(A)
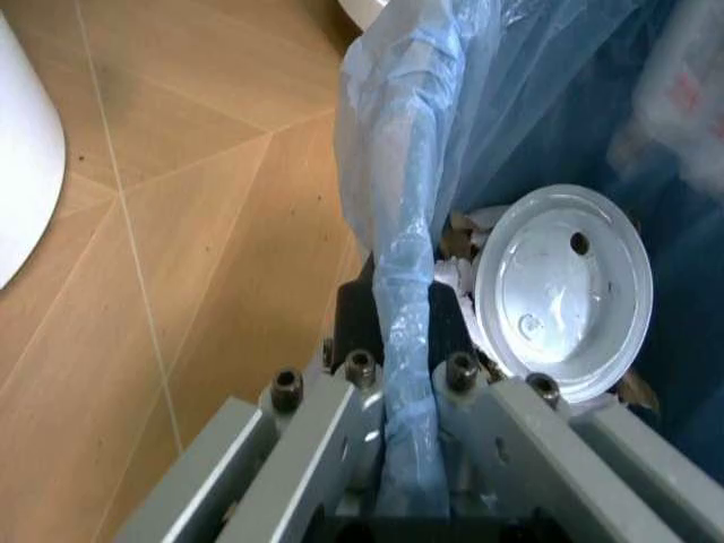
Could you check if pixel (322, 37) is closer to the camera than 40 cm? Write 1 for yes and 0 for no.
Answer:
0
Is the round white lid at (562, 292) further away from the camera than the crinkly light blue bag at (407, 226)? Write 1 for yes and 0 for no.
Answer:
1
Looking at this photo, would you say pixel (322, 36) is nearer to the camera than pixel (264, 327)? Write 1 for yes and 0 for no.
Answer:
0
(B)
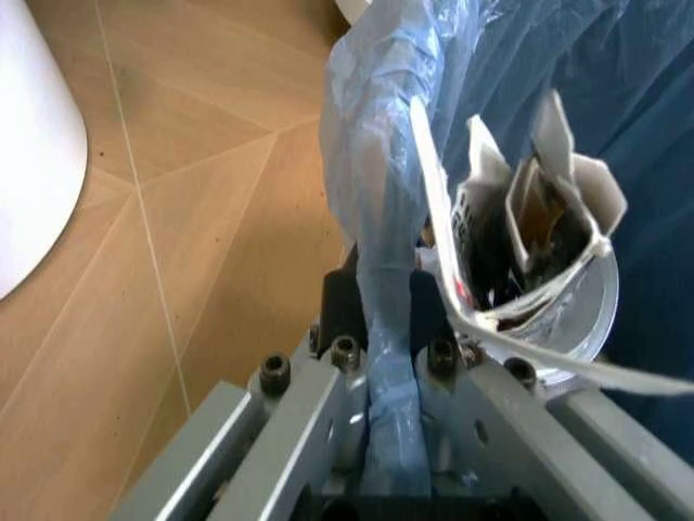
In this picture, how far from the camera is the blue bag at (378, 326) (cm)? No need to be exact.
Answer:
approximately 10 cm
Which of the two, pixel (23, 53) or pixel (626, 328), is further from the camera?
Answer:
pixel (23, 53)
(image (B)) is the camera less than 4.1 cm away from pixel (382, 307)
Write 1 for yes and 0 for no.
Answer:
0
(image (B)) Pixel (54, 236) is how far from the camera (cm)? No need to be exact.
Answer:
approximately 42 cm
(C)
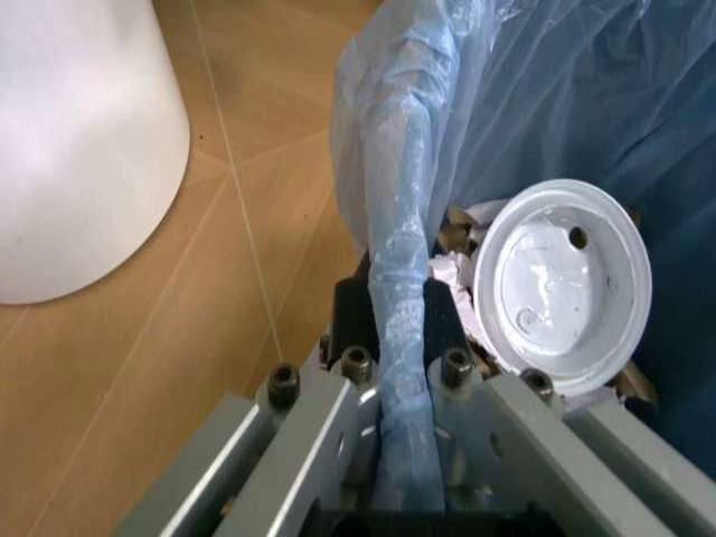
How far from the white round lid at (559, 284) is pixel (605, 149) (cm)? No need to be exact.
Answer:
approximately 6 cm
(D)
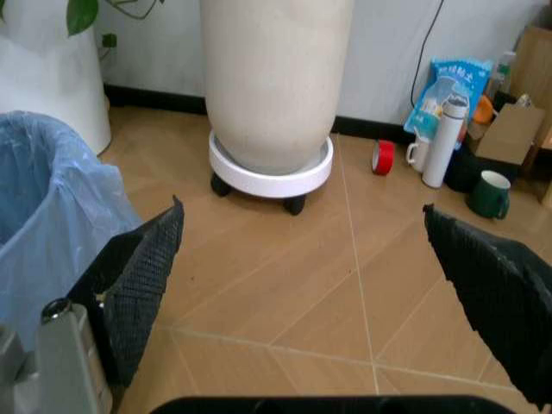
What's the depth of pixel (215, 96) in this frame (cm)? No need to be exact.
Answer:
approximately 71 cm
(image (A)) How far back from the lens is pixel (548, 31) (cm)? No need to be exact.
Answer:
approximately 16 cm
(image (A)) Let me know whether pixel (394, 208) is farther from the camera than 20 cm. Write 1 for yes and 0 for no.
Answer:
0
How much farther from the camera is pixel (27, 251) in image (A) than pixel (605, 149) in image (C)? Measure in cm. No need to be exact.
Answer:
21 cm
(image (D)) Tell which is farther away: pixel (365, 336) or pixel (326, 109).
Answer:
pixel (326, 109)
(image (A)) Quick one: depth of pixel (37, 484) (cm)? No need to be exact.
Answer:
approximately 34 cm
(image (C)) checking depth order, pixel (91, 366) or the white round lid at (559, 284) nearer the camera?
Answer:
the white round lid at (559, 284)
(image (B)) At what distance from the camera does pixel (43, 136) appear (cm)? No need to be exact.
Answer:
approximately 38 cm
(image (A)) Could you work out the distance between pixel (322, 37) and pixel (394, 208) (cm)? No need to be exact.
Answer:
approximately 58 cm
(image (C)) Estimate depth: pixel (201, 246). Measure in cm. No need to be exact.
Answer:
approximately 48 cm
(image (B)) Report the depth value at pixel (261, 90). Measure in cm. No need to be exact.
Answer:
approximately 56 cm
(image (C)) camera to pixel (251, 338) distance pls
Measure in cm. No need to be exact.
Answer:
approximately 44 cm
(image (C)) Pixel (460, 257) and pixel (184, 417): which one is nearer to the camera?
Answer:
pixel (460, 257)
